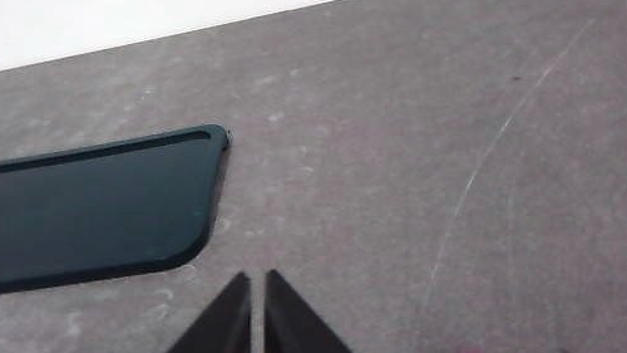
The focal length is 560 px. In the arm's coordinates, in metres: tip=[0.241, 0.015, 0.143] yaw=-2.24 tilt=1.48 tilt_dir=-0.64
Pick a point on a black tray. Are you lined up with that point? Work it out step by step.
Black tray: at (45, 219)
Where the gripper would land if lowered straight down: below the picture
Error right in the picture ≈ -0.189 m
Error up in the picture ≈ 0.248 m
Picture right, in the arm's axes = (cos(yaw), sin(yaw)) = (cos(-2.24), sin(-2.24)) = (-0.620, -0.784)
Picture up, in the arm's axes = (-sin(yaw), cos(yaw)) = (0.784, -0.620)
Move = error right * picture right + error up * picture up = -0.189 * (-0.620, -0.784) + 0.248 * (0.784, -0.620) = (0.312, -0.006) m
Target = tip + move = (0.241, 0.015) + (0.312, -0.006) = (0.553, 0.009) m
Length of the move = sqrt(0.312^2 + (-0.006)^2) = 0.312 m
Lined up (within 0.02 m)? 0.312 >= 0.02, so no
